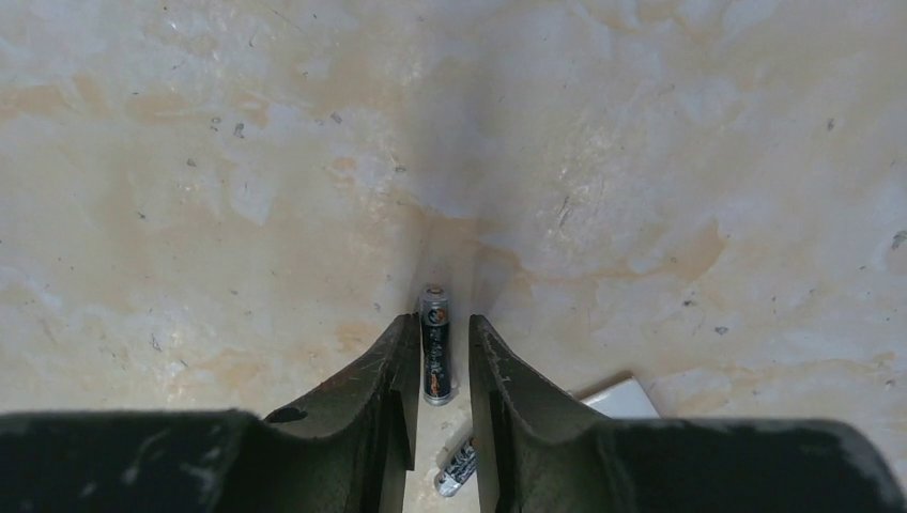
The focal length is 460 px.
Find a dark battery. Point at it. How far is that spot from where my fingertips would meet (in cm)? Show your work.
Where the fingertips would meet: at (441, 323), depth ≈ 14.9 cm
Dark battery: at (435, 358), depth ≈ 15.1 cm
Forward = object depth - fingertip depth = 15.1 - 14.9 = 0.2 cm
Right of the fingertips ≈ -0.2 cm
Down from the fingertips ≈ 1.2 cm
Total distance = sqrt(forward^2 + right^2 + down^2) = sqrt(0.2^2 + (-0.2)^2 + 1.2^2) = 1.2 cm
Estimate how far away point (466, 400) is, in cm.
16.8
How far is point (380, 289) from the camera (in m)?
0.15
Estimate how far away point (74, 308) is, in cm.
15.9
